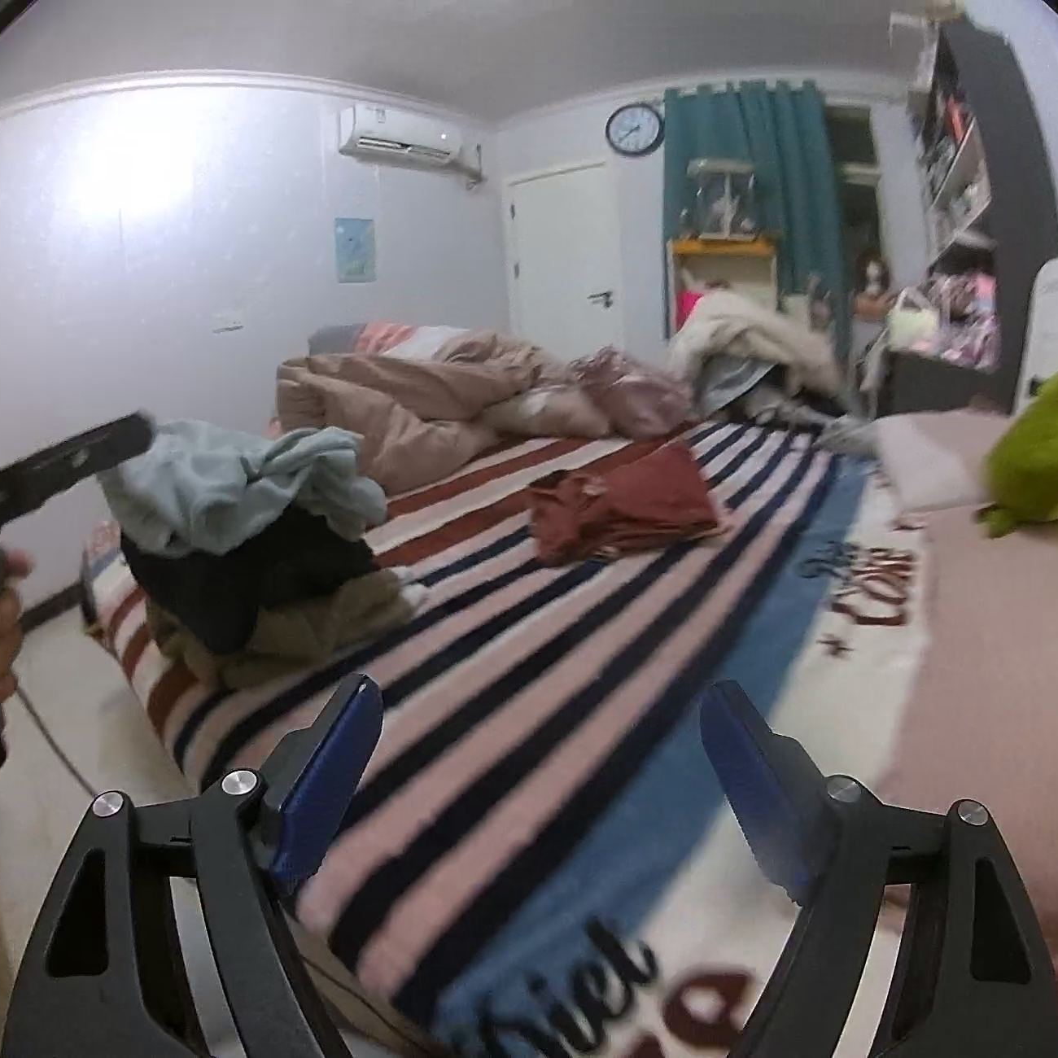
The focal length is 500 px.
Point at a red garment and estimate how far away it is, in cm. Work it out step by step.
Position in the image: (644, 504)
Edges: (530, 529), (705, 484)
Size in pixels = sqrt((705 - 530)^2 + (529 - 484)^2) = 181 px
Actual size: about 25.1 cm
Depth = focal length * actual size / size in pixels = 500 * 25.1 / 181 = 69.3 cm
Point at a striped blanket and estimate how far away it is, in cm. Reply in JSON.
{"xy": [540, 876], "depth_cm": 25.2}
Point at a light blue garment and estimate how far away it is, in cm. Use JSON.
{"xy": [206, 487], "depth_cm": 32.9}
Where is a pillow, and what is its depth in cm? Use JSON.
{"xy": [549, 409], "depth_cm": 116.6}
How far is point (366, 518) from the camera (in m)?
0.486
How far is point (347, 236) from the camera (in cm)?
226.9
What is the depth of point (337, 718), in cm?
9.2
